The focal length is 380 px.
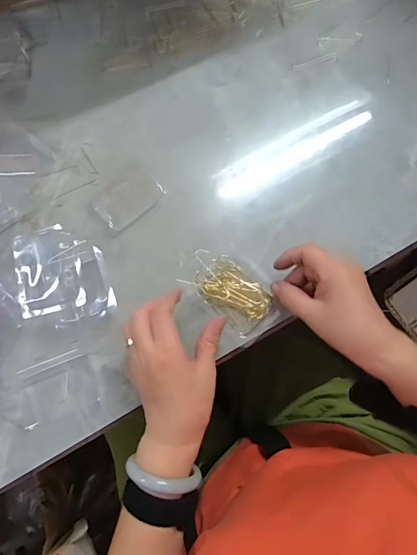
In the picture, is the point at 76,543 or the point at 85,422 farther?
the point at 76,543

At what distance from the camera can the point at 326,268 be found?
1.136 feet

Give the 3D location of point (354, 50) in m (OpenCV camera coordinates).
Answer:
(0.198, -0.309, 0.519)

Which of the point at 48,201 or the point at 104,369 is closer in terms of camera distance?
the point at 104,369

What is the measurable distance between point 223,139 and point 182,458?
0.364 metres

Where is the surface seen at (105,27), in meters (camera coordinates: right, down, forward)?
(-0.146, -0.355, 0.543)

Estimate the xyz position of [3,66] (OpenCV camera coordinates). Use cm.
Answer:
(-27.7, -28.6, 51.8)

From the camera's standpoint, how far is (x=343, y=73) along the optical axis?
0.506 meters

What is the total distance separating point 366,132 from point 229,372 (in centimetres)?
40.2

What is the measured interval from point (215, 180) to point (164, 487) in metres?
0.328

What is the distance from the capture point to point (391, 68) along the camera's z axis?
20.31 inches

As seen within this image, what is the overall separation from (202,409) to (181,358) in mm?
48

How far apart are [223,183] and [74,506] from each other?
0.629m

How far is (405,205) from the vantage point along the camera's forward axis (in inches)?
18.26

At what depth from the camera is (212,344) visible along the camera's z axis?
14.22 inches

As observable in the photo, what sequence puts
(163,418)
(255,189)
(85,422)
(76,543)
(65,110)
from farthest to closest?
(76,543) > (65,110) > (255,189) > (85,422) > (163,418)

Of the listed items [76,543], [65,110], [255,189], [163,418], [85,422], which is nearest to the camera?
[163,418]

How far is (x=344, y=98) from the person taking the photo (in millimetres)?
491

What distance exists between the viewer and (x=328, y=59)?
51.5 cm

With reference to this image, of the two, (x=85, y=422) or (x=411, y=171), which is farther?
(x=411, y=171)

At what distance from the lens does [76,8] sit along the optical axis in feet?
1.809

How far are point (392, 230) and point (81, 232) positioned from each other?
1.197ft

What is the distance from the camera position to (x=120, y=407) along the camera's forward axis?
0.393 meters
